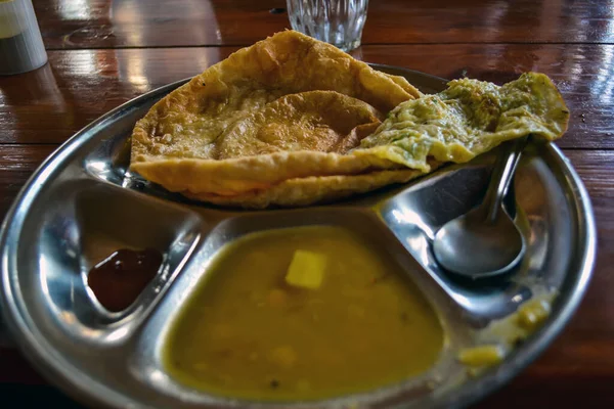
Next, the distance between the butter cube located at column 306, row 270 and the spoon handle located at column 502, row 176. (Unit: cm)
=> 11.0 cm.
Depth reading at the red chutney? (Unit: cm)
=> 37.9 cm.
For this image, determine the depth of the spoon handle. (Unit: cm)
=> 38.8 cm.
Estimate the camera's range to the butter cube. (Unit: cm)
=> 36.5 cm.
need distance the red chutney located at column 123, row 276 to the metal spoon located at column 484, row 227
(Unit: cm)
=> 17.7 cm.
